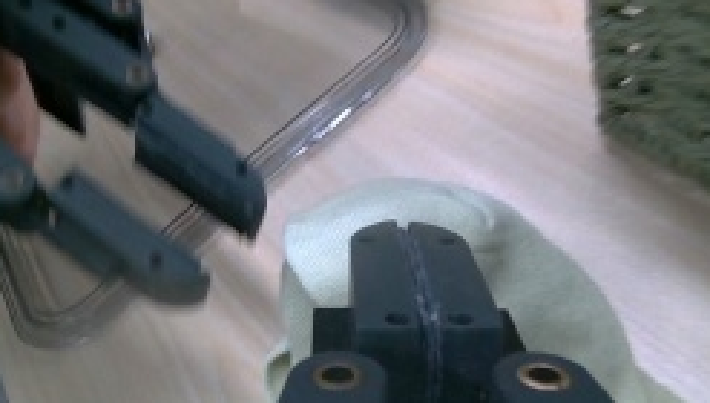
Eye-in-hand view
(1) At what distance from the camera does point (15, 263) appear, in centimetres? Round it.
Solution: 25 cm, roughly.
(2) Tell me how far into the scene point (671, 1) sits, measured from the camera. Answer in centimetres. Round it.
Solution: About 14 cm.
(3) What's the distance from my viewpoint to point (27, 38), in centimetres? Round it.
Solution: Point (27, 38) sits about 16 cm away.
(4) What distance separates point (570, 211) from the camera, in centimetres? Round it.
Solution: Close to 18 cm.
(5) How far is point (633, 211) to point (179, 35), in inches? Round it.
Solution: approx 10 in
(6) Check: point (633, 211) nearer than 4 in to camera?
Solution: no
